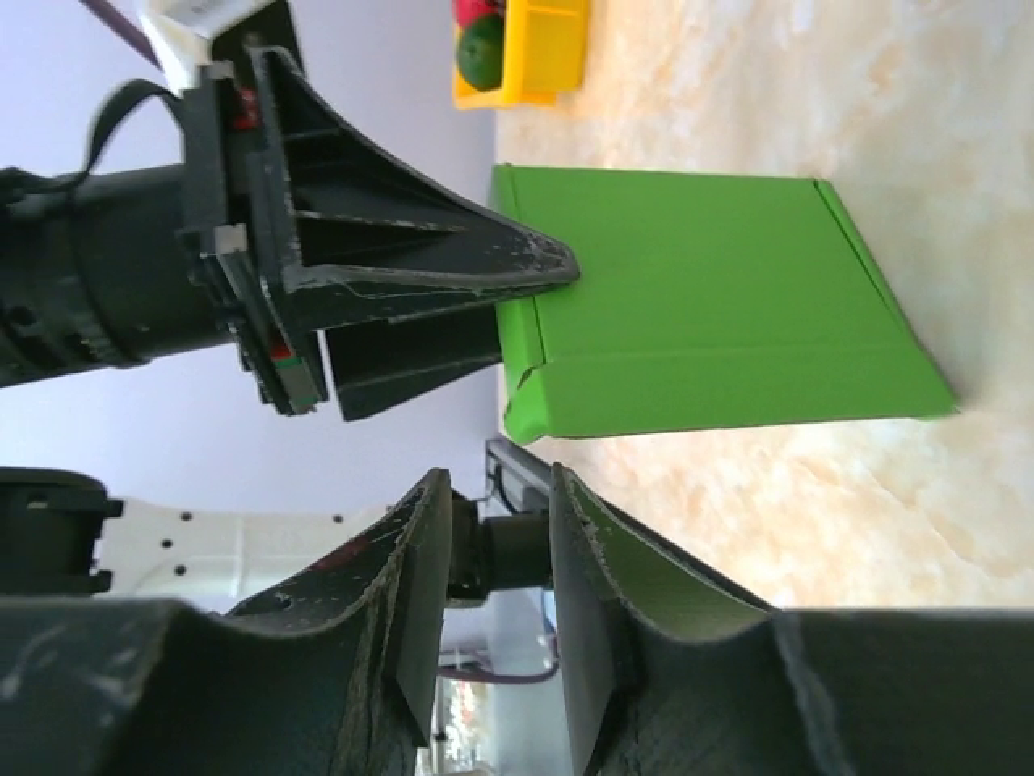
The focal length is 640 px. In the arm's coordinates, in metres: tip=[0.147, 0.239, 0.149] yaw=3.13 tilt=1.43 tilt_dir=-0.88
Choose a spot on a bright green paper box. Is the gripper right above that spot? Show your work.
Bright green paper box: pixel (731, 303)
Where the gripper would land: (981, 464)
Error right in the picture ≈ -0.029 m
Error up in the picture ≈ 0.048 m
Picture right, in the arm's axes = (cos(yaw), sin(yaw)) = (cos(3.13), sin(3.13)) = (-1.000, 0.012)
Picture up, in the arm's axes = (-sin(yaw), cos(yaw)) = (-0.012, -1.000)
Move = error right × picture right + error up × picture up = -0.029 × (-1.000, 0.012) + 0.048 × (-0.012, -1.000) = (0.028, -0.048) m
Goal = tip + move = (0.147, 0.239) + (0.028, -0.048) = (0.175, 0.191) m
Distance to move = √(0.028² + (-0.048)²) = 0.056 m
Lined up (within 0.02 m)? 0.056 ≥ 0.02, so no
